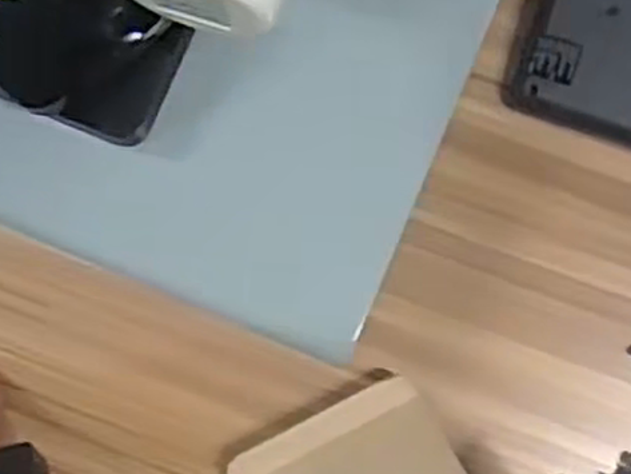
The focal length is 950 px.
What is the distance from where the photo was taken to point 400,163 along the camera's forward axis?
1.671ft

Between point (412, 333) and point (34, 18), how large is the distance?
10.75 inches

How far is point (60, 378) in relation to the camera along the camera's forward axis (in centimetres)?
56.9

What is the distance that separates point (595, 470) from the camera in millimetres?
550

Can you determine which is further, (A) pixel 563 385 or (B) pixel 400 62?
(A) pixel 563 385

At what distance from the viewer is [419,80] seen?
0.502 metres

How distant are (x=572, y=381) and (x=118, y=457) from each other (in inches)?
10.69

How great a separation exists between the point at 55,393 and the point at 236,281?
13.6cm

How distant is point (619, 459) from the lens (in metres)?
0.551

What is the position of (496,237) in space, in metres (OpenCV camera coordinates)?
(0.109, 0.000, 0.570)

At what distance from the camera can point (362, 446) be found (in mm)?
533

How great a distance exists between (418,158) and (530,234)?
4.06 inches

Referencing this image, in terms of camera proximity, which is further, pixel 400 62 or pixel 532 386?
pixel 532 386

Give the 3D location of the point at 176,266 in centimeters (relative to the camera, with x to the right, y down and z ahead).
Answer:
(-7.7, 1.6, 53.0)

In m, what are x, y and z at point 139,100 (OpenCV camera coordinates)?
(-0.093, -0.072, 0.504)

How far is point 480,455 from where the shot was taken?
54.8 cm

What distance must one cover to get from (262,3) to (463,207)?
25.1cm

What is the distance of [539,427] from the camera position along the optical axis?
0.556m

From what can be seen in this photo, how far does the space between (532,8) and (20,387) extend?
15.18 inches

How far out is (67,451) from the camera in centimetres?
55.1
